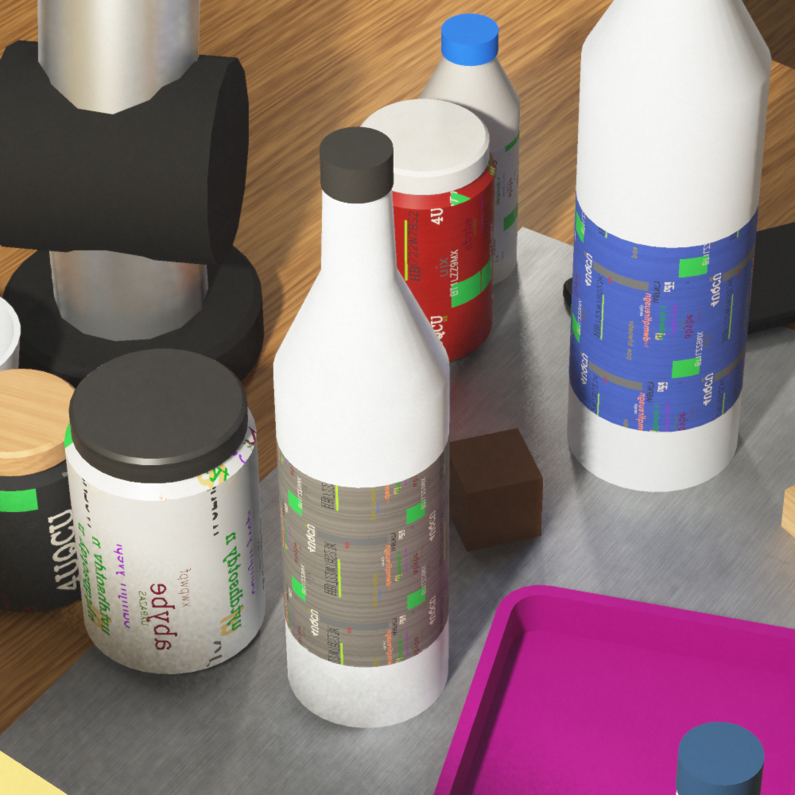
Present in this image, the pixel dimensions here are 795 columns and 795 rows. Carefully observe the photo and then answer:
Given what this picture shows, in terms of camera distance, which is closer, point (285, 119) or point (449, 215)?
point (449, 215)

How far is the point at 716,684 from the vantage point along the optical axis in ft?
4.424

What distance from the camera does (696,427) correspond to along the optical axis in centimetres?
143.2

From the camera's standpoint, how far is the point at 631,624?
1359 mm

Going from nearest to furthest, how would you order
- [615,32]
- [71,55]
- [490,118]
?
1. [615,32]
2. [71,55]
3. [490,118]

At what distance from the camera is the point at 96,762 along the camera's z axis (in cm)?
131.9

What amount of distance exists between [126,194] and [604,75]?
254 millimetres

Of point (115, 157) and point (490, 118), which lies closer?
point (115, 157)

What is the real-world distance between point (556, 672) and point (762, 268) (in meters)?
0.325

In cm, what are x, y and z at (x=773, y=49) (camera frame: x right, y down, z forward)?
(40.0, -37.0, 307.3)

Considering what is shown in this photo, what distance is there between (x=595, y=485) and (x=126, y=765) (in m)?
0.293

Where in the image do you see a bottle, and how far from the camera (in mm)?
(363,463), 1228 mm

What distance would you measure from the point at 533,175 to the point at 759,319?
18.6cm

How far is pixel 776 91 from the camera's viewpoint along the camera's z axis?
5.659 feet

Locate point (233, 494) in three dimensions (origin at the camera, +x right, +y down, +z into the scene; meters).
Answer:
(-0.074, 0.044, 1.301)

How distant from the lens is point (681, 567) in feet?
4.637

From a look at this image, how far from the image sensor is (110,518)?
1.296m

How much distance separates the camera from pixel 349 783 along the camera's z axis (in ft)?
4.291
